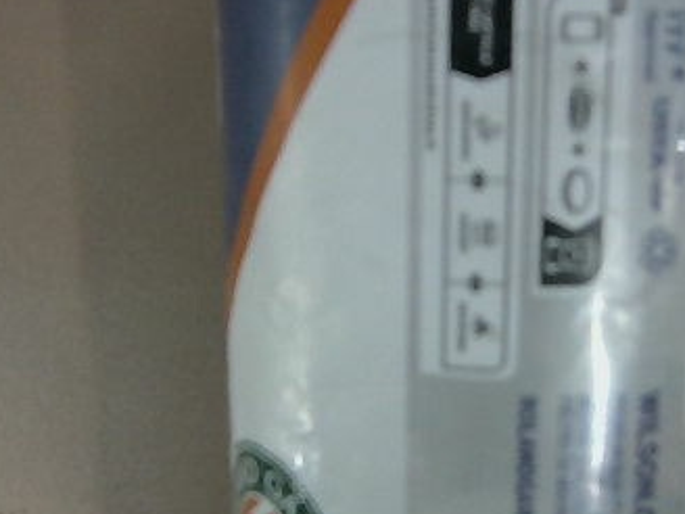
The spot at pixel [427, 287] from the spot at pixel [105, 49], distance?
1: 9.3 cm 2: 6.7 cm
1
From the spot at pixel [351, 458], how far is the spot at pixel [245, 122]?
1: 18.0 cm 2: 8.5 cm 3: 4.0 cm 4: 1.9 cm
3
At what distance from the camera does the spot at pixel [105, 49] appear?
1: 17.1 cm 2: 108.7 cm 3: 31.7 cm 4: 58.7 cm
1
